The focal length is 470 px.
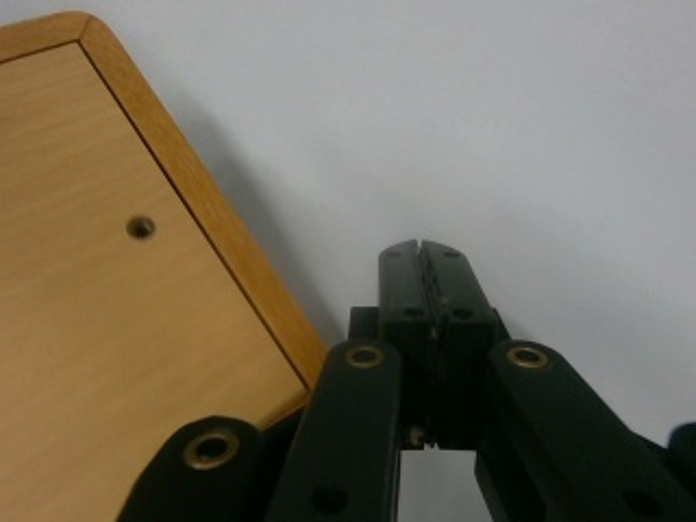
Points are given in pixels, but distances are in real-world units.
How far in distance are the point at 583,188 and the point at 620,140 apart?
28 mm

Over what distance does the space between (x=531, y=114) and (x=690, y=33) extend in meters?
0.086

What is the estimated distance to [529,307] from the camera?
137mm

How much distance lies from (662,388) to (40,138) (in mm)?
175

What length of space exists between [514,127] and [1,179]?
158mm

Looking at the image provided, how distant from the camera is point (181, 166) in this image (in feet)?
0.421

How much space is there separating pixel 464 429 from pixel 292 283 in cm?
8.3

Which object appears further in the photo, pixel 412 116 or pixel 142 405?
pixel 412 116

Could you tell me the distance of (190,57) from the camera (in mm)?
206

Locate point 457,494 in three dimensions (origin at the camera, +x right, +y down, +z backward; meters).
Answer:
(0.027, 0.057, -0.115)

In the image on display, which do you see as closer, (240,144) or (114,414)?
(114,414)

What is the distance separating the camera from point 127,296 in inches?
4.67

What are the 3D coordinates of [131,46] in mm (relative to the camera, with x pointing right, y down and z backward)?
(-96, -95, -213)

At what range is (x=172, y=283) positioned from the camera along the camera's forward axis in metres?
0.121

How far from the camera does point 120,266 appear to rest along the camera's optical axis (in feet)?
0.395

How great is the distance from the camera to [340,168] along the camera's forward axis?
169 mm

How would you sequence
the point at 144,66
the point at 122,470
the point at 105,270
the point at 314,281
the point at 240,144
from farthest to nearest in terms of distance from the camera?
1. the point at 144,66
2. the point at 240,144
3. the point at 314,281
4. the point at 105,270
5. the point at 122,470

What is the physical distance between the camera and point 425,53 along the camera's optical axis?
0.643 ft

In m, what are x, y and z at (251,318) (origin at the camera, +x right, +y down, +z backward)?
(-0.024, 0.014, -0.119)

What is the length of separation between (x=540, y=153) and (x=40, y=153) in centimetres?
15.2

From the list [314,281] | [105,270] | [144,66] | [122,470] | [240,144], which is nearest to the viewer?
[122,470]

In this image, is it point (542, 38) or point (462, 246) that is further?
point (542, 38)

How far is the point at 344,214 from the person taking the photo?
15.9cm
